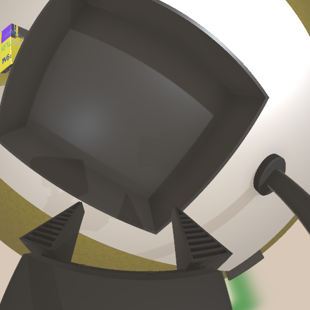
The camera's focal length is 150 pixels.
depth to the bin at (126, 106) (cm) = 17.8
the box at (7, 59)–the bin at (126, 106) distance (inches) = 6.8
